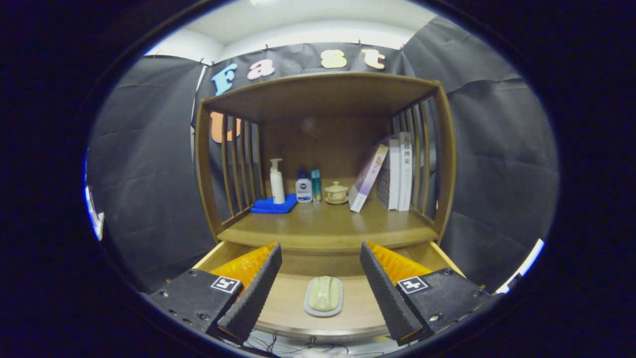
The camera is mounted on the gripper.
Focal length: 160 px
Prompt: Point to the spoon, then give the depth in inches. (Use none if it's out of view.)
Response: none

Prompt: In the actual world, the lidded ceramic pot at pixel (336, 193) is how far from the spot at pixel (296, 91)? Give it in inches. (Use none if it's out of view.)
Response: 15.3 in.

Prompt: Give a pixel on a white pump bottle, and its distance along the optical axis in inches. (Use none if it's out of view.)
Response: (276, 181), 22.0 in

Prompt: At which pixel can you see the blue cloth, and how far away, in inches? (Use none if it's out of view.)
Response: (272, 205), 20.1 in

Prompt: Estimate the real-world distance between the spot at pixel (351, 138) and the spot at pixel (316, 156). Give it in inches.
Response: 6.1 in.

